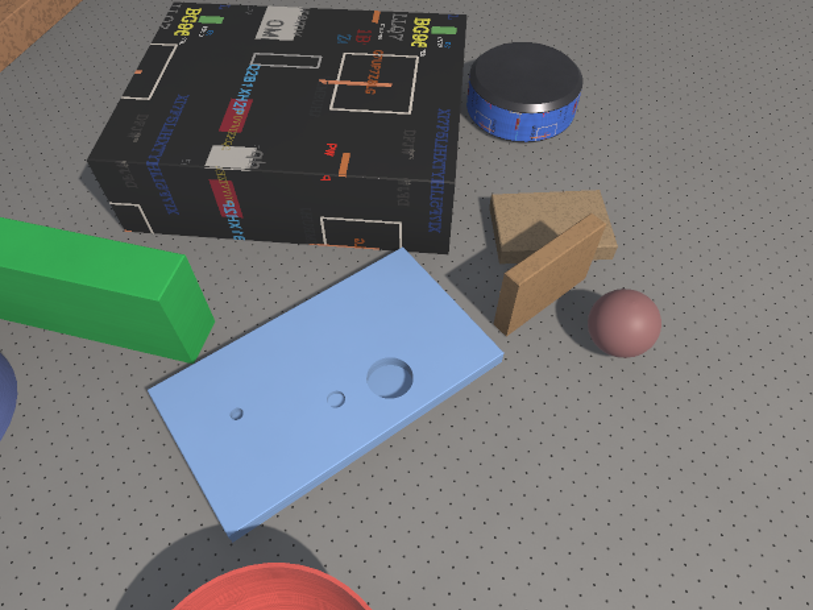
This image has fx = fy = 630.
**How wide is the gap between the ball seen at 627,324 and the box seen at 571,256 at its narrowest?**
23 mm

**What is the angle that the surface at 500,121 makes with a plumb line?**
0°

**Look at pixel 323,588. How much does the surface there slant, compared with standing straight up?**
12°

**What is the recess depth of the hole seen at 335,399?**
3 mm

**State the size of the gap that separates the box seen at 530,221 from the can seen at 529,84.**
62 mm

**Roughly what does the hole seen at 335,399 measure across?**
10 mm

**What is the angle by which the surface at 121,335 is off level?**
90°

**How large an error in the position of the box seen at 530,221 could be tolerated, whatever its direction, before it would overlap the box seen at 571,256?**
6 mm

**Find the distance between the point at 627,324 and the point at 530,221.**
105 mm

